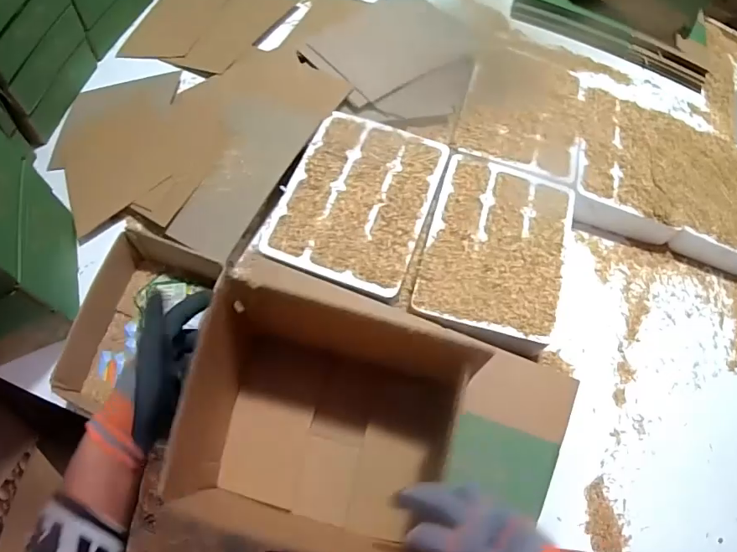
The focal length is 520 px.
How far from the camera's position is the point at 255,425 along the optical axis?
0.564 metres

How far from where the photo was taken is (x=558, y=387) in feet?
1.916

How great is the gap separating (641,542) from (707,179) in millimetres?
585

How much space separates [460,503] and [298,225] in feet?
1.318

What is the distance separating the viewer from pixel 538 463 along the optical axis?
54.7 cm

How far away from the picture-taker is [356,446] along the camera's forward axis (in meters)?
0.546

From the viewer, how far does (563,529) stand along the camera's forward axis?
0.569 m

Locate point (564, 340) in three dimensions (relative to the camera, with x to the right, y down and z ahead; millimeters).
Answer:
(271, 87, 675)

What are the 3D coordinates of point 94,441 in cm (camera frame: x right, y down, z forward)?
(-22.1, 11.8, 34.8)

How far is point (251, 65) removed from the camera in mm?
811

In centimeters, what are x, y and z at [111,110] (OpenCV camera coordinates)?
(-47.3, -30.3, 81.2)

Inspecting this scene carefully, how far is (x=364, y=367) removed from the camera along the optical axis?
548 millimetres

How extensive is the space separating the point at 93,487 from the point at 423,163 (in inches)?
21.81

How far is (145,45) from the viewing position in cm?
87.8

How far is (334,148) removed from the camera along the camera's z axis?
0.699 meters
